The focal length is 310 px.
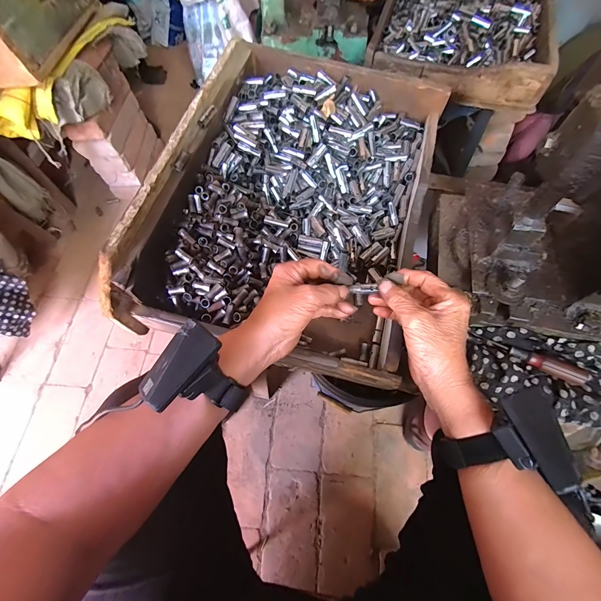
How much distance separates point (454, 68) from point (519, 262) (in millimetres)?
390

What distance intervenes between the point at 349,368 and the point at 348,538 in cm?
50.7

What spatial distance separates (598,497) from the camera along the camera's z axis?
1.881 feet

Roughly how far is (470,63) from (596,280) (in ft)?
1.472

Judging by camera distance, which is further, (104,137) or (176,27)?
(176,27)

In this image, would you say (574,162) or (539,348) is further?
(539,348)

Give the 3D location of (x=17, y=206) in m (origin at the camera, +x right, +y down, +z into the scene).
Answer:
(-0.811, -0.269, 0.887)

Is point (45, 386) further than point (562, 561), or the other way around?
point (45, 386)

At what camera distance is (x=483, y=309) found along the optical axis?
1.320 feet

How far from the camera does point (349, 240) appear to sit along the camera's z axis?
0.475 metres

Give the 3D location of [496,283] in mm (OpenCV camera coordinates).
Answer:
(256, -22, 404)

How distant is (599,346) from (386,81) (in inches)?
19.53

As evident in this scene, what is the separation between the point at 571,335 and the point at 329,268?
335 millimetres

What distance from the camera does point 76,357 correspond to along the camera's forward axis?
2.689 feet

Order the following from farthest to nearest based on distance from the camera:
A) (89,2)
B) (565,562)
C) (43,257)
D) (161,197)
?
1. (43,257)
2. (89,2)
3. (161,197)
4. (565,562)

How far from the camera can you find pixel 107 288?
1.134 feet

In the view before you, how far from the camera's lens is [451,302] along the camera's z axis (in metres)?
0.302

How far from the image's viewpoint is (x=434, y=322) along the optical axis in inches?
11.53

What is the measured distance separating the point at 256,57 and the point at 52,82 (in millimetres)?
497

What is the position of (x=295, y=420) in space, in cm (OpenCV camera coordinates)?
(-1.3, 29.2, 75.2)

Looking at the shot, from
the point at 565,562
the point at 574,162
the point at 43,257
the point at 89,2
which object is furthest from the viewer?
the point at 43,257

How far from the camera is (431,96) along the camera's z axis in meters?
0.514

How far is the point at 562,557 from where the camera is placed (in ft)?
0.715
